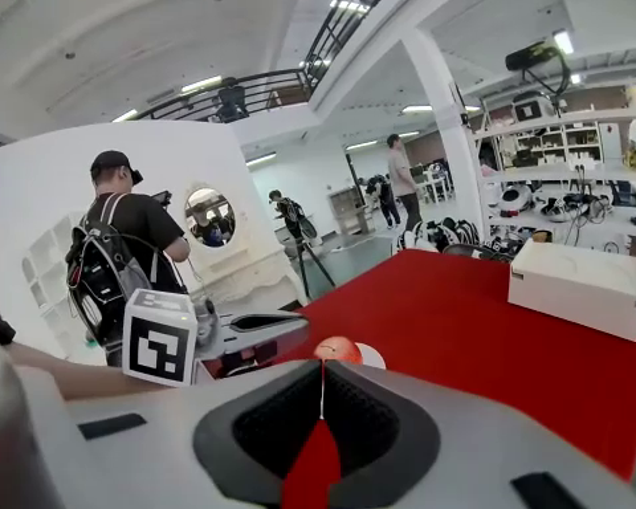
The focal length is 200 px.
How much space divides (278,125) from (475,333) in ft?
12.89

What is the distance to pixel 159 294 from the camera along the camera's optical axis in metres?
0.19

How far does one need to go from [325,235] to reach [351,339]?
4.58 metres

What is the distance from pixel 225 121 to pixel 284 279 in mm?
3263

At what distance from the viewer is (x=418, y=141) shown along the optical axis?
582.0cm

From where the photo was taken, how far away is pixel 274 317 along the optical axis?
0.25 m

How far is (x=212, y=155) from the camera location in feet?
5.72

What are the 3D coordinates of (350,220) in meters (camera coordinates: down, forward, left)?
(-0.861, 4.996, -0.815)

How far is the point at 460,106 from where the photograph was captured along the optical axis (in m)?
1.36

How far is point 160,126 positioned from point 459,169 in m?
2.95

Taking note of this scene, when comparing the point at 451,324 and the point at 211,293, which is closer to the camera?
the point at 451,324

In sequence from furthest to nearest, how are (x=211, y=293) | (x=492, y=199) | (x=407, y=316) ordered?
(x=492, y=199), (x=211, y=293), (x=407, y=316)

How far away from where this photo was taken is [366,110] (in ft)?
12.63

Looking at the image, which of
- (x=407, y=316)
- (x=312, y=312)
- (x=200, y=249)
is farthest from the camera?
(x=200, y=249)

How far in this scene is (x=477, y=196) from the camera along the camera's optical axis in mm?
1637

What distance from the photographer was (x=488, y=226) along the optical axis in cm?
170.2

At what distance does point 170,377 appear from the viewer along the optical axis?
137 millimetres

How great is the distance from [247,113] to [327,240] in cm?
317.1

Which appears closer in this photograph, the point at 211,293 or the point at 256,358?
the point at 256,358

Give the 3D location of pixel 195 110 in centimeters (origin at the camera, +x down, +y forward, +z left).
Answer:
(-262.6, 293.1, 223.4)

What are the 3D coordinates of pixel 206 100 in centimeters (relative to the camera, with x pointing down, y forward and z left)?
(-279.4, 289.1, 202.8)

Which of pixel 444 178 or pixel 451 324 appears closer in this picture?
pixel 451 324

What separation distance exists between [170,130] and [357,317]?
232.9 cm
